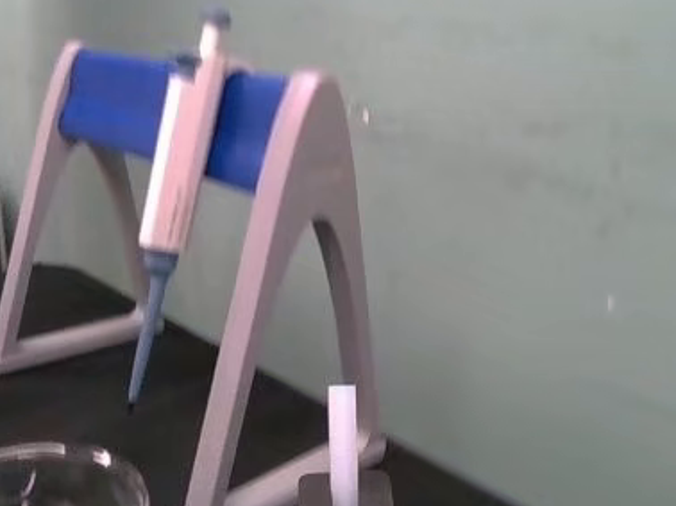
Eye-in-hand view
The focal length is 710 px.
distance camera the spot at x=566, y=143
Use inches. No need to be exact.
27 inches
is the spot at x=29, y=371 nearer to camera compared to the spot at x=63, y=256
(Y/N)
Y
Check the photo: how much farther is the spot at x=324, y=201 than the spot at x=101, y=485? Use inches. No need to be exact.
4 inches
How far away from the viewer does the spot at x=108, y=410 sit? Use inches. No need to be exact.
21 inches
